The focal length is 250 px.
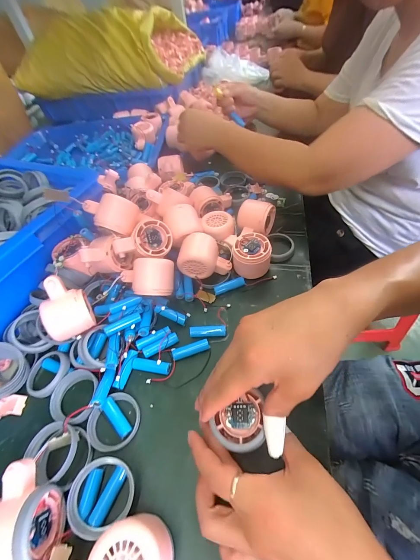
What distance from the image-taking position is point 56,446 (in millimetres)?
284

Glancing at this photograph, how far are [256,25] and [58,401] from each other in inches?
84.80

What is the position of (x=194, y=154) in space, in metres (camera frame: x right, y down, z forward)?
(-0.034, -0.277, 0.558)

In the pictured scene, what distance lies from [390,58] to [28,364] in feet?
2.540

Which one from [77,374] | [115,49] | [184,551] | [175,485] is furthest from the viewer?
[115,49]

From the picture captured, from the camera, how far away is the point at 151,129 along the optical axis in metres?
0.672

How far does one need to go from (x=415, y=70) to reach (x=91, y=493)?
63.4 cm

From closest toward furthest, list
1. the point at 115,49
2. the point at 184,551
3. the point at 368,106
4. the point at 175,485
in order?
1. the point at 184,551
2. the point at 175,485
3. the point at 368,106
4. the point at 115,49

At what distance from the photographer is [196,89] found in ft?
3.279

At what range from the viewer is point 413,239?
0.539 metres

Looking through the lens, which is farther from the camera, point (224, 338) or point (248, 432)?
point (224, 338)

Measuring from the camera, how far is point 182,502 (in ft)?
0.827

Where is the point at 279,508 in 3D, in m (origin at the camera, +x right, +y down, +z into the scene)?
(0.051, 0.168, 0.187)

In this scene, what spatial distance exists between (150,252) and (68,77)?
0.863m

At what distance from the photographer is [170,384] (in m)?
0.323

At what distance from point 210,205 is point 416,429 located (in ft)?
1.528

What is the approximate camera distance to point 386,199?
53.7 centimetres

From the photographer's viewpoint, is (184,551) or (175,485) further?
(175,485)

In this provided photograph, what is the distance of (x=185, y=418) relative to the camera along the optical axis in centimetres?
30.0

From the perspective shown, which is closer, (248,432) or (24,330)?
(248,432)

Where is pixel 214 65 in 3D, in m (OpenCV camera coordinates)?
(0.019, -0.834, 0.985)

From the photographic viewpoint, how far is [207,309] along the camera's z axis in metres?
0.380

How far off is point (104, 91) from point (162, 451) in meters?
1.045
